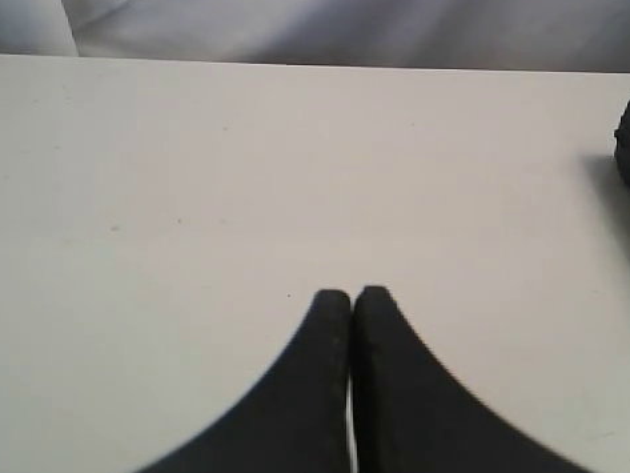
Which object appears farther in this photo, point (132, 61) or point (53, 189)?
point (132, 61)

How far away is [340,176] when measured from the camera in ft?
1.661

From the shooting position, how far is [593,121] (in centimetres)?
57.9

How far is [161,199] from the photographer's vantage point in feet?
1.591

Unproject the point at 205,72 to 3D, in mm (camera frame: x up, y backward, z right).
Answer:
(171, -681, -114)

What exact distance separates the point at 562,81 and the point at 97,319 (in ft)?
1.653

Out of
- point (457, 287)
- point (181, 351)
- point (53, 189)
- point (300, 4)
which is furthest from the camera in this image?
point (300, 4)

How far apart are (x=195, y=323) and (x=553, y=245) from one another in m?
0.236

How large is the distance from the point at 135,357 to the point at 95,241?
11.4cm

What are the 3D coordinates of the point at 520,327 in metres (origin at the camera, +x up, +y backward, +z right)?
(-0.051, -0.374, 0.117)

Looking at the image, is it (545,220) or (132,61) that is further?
(132,61)

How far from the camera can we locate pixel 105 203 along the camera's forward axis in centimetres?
48.1

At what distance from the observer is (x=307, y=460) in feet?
0.212

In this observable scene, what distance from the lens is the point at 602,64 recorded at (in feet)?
2.883

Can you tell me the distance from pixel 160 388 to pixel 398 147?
0.289 m

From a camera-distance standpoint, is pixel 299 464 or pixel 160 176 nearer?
pixel 299 464

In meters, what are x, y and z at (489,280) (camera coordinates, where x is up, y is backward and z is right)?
(-0.027, -0.405, 0.108)

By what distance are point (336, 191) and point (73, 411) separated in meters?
0.234

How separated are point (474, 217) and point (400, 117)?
0.538 ft

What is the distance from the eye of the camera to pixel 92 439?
32.3 centimetres

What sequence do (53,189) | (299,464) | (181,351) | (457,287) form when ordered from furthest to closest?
(53,189)
(457,287)
(181,351)
(299,464)

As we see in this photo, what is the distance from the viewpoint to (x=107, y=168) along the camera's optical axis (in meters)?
0.521

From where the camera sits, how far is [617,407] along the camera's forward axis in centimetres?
33.0
